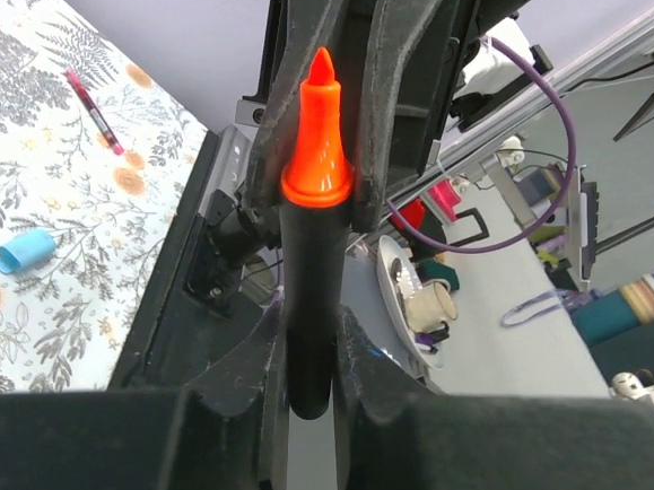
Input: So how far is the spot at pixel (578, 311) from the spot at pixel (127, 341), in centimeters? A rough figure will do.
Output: Roughly 250 cm in a straight line.
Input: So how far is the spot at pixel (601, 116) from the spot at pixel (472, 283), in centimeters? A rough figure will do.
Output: Roughly 118 cm in a straight line.
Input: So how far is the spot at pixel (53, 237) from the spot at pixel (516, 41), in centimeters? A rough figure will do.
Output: Roughly 46 cm in a straight line.
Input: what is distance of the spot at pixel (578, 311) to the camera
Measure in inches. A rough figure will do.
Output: Close to 93 in.
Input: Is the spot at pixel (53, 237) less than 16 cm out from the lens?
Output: nope
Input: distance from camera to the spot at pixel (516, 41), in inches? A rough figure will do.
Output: That's 17 in.
